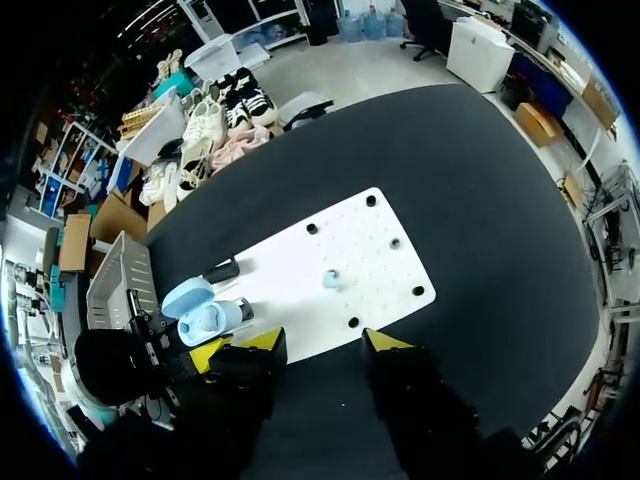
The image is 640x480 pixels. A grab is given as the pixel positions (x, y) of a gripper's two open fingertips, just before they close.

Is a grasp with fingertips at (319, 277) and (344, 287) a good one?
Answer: Yes

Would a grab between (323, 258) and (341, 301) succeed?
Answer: Yes

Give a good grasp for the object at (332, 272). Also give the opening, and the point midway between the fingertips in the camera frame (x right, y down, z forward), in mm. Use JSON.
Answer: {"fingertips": [[317, 281], [345, 276]], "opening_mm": 33, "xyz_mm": [8, 32, 237]}

